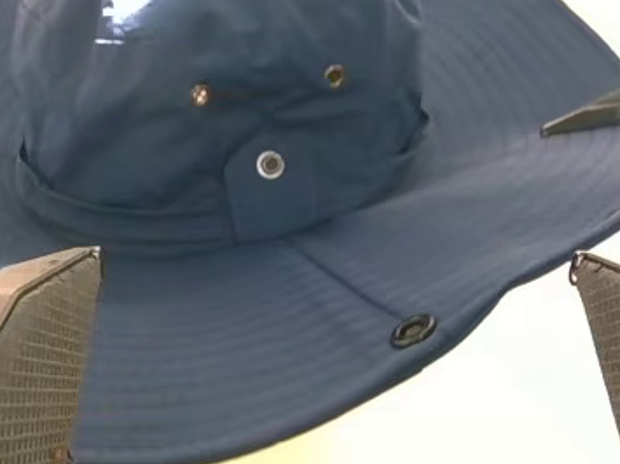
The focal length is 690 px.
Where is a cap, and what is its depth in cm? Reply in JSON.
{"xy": [220, 79], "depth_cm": 20.0}
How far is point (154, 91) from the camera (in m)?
0.201
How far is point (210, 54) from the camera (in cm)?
19.8
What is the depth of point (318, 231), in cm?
22.2
